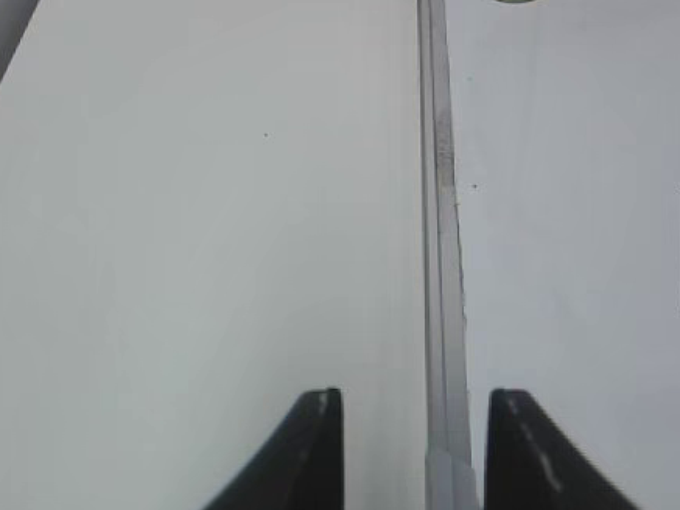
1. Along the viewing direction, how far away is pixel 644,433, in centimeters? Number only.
33.2
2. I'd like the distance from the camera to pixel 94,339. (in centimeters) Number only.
39.2
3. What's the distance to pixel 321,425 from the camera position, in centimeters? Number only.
10.3
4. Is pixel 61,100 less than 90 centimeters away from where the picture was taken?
Yep.
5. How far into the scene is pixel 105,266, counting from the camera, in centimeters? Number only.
41.8
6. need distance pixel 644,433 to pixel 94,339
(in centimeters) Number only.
26.5
